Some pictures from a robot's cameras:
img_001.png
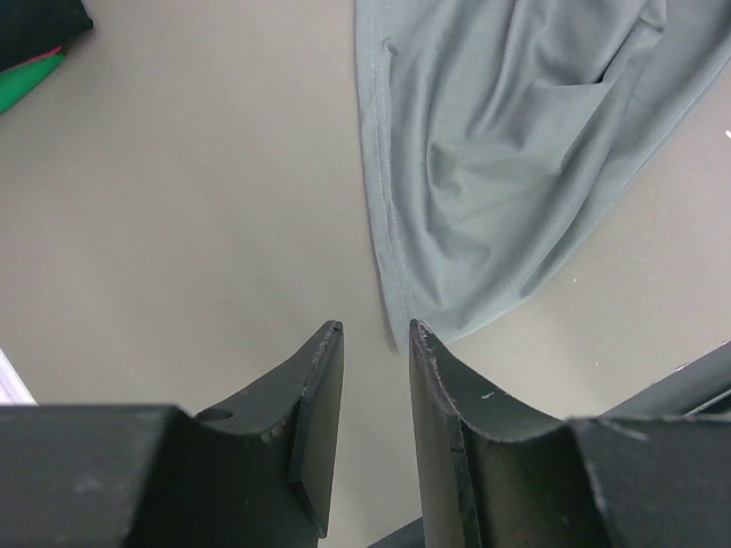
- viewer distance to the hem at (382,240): 321 millimetres
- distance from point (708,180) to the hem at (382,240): 223 millimetres
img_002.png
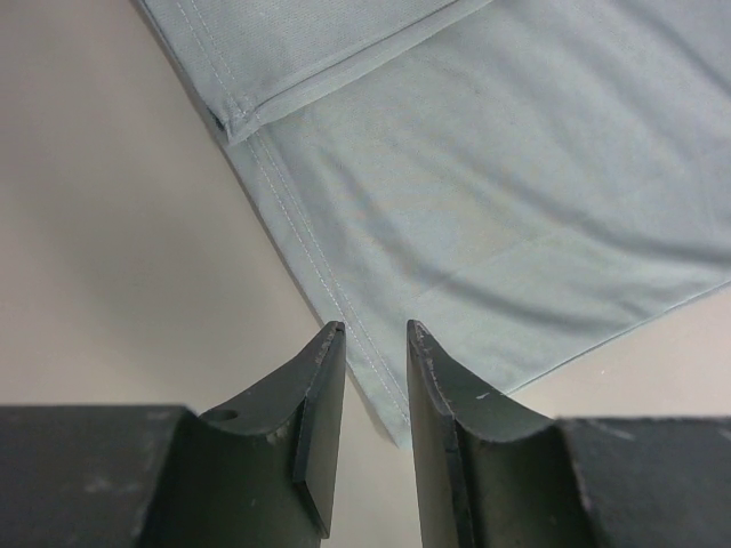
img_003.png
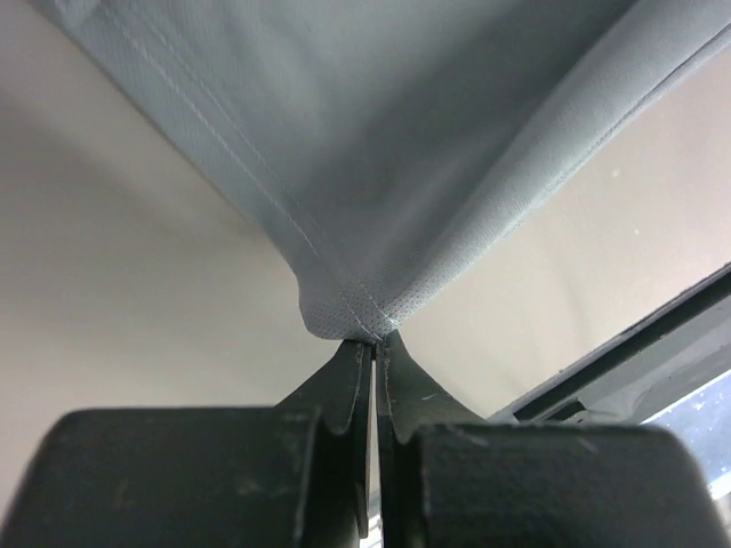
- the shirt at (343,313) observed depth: 130 millimetres
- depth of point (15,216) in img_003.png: 143 millimetres
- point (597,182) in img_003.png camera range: 218 millimetres
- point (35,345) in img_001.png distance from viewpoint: 360 millimetres
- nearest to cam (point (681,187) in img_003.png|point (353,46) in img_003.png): point (353,46) in img_003.png
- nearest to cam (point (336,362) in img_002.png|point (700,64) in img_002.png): point (336,362) in img_002.png
